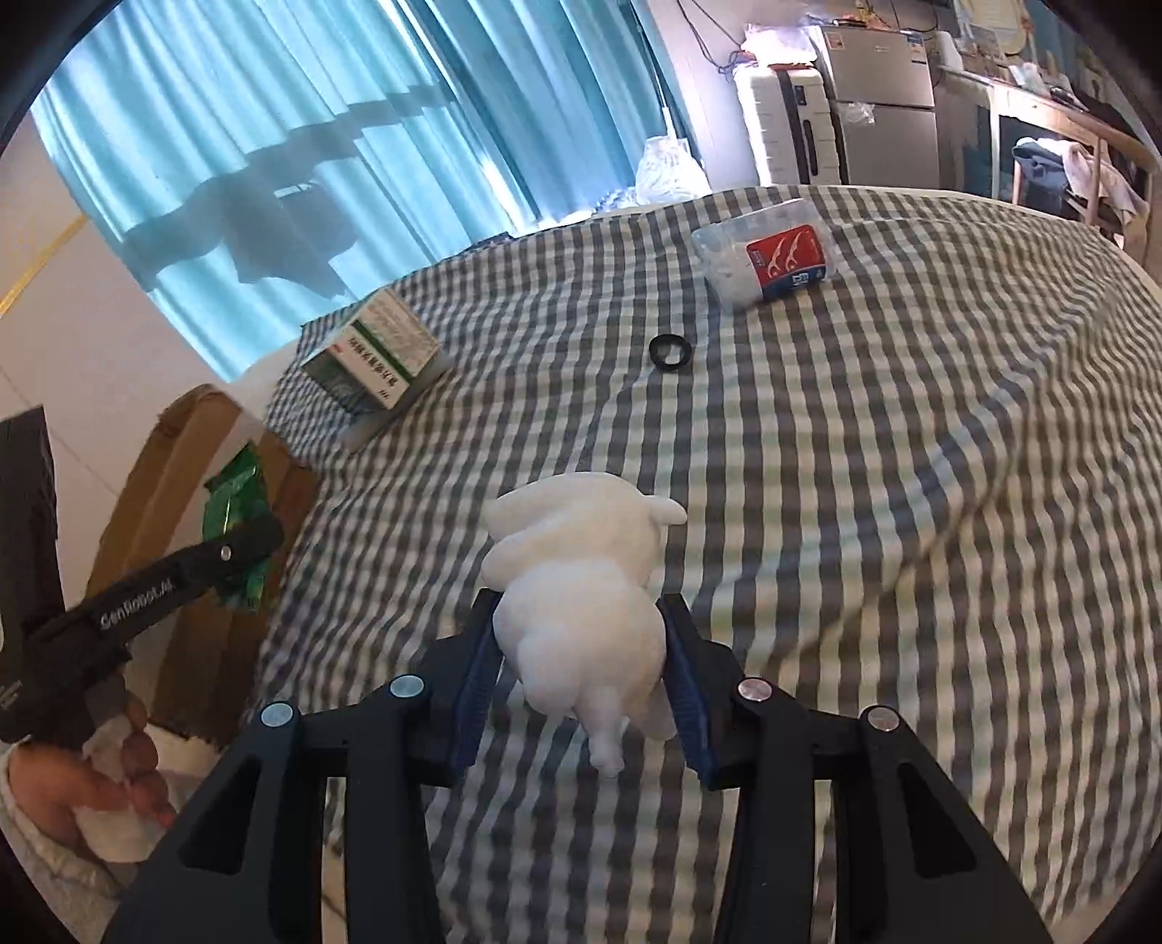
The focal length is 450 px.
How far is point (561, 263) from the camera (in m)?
0.368
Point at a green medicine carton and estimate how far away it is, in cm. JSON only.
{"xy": [375, 364], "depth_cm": 31.0}
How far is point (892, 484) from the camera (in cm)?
17.8
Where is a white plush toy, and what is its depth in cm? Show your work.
Location: (582, 596)
Edges: (495, 608), (665, 634)
Apparent span = sqrt((665 - 495)^2 + (634 - 608)^2) = 172 px
Actual span: about 3.9 cm
Depth = focal length * actual span / apparent span = 450 * 3.9 / 172 = 10.2 cm
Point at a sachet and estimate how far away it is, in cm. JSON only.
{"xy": [233, 509], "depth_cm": 16.3}
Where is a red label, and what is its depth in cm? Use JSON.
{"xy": [763, 251], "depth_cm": 22.9}
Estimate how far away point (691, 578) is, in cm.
19.9
